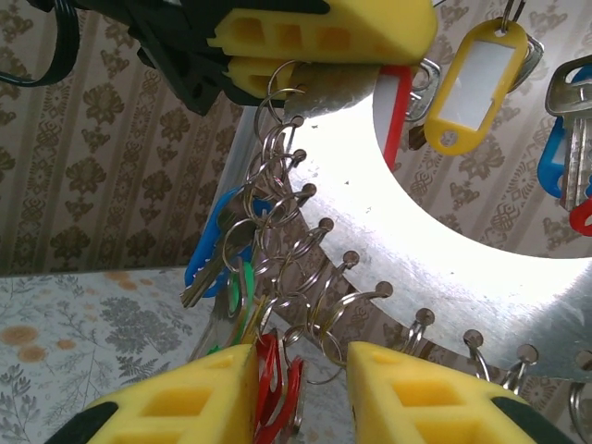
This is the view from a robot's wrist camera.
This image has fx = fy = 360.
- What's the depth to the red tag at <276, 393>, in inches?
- Somewhere near 4 inches.
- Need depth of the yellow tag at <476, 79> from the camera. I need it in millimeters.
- It's about 122 millimeters away.
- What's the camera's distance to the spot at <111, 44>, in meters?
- Depth: 0.60 meters.
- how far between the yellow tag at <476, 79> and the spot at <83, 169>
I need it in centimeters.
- Best guess: 69 centimeters.
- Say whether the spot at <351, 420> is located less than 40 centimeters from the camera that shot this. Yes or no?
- No
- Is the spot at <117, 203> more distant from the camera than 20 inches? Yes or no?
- Yes
